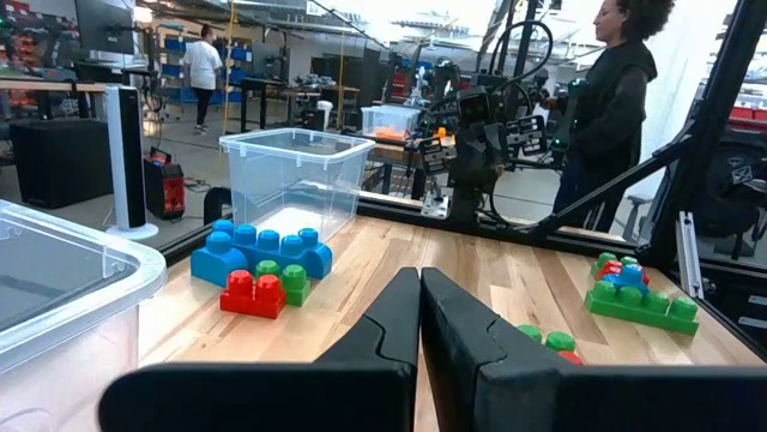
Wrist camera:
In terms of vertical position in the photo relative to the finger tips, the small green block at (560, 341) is further down.
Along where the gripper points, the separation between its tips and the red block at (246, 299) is 261 millimetres.
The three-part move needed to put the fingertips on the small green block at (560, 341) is 158 millimetres right, 184 millimetres down and 216 millimetres forward.
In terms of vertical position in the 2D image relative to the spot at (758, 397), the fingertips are further up.
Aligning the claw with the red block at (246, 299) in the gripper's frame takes 159 millimetres left and 165 millimetres down.
